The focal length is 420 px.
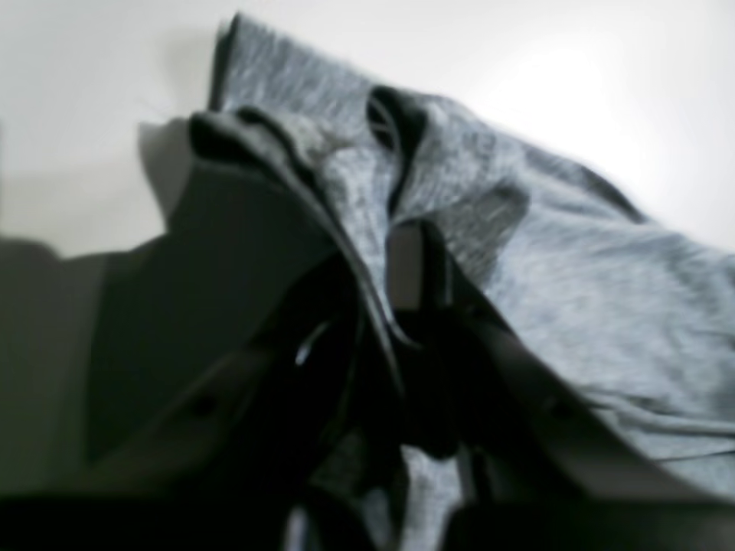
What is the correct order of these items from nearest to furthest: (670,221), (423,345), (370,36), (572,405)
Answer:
1. (572,405)
2. (423,345)
3. (370,36)
4. (670,221)

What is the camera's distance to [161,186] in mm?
144

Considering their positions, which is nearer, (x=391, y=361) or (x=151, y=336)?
(x=391, y=361)

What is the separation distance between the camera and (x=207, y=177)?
143 millimetres

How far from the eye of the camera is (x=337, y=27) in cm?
17.9

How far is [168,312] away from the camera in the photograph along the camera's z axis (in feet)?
0.457

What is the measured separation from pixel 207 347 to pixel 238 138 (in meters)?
0.067

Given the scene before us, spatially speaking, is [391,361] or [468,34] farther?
[468,34]

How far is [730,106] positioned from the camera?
0.333 meters

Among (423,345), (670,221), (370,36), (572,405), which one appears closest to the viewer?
(572,405)

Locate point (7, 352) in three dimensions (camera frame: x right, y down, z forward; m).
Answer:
(-0.102, 0.022, 0.123)

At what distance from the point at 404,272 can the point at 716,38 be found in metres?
0.423

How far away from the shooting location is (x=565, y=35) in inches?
9.68

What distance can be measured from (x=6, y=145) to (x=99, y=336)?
62mm

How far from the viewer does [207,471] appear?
0.177 feet

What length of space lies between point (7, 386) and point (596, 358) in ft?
0.764

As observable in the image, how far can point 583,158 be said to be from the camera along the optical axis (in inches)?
9.48

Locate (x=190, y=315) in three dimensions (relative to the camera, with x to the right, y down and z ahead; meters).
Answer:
(-0.057, 0.013, 0.139)

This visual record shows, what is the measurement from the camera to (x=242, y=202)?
5.54 inches

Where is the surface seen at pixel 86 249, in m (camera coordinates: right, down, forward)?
(-0.086, -0.008, 0.133)

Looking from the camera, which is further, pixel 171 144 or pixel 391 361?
pixel 171 144

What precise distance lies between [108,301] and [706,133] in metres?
0.408
